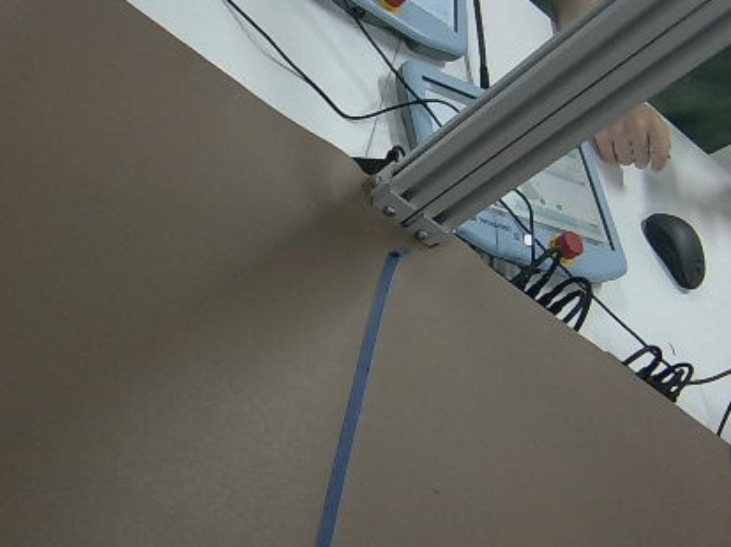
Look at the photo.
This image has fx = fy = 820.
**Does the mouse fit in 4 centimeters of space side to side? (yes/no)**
No

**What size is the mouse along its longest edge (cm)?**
10.2 centimeters

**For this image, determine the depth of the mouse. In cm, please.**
106.1 centimeters

